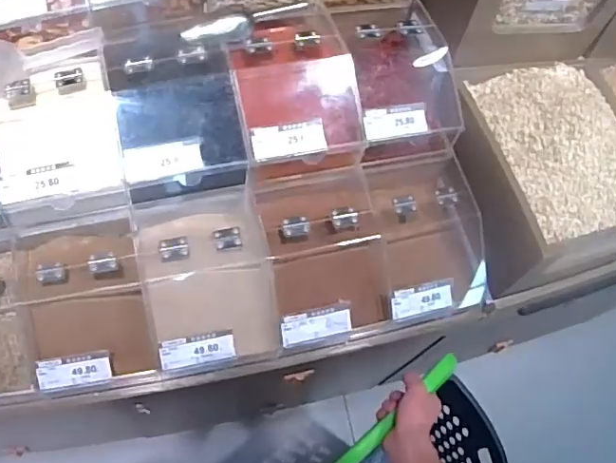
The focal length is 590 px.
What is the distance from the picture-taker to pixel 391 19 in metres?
0.935

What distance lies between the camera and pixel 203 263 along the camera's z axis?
76.9 cm

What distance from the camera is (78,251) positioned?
776 mm

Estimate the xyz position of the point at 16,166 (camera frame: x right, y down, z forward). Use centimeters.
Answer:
(-37.9, -8.8, 69.7)

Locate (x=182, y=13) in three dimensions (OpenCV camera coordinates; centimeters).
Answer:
(-16.3, -31.0, 77.7)

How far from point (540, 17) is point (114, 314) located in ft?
2.699

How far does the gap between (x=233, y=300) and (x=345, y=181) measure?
24.0 centimetres

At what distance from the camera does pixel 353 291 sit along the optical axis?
2.908 ft

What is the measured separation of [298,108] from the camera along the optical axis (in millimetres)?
788

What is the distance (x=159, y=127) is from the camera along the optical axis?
73.6 centimetres

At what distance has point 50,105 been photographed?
72.4cm

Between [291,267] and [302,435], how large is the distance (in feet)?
2.673

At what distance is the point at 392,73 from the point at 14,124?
608mm

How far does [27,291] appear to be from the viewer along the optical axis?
2.446ft

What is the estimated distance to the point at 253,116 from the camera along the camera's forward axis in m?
0.767

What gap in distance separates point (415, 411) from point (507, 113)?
48.6 centimetres

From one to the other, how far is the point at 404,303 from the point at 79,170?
0.490 metres

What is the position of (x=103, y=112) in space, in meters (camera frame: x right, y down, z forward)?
(-0.266, -0.160, 0.731)
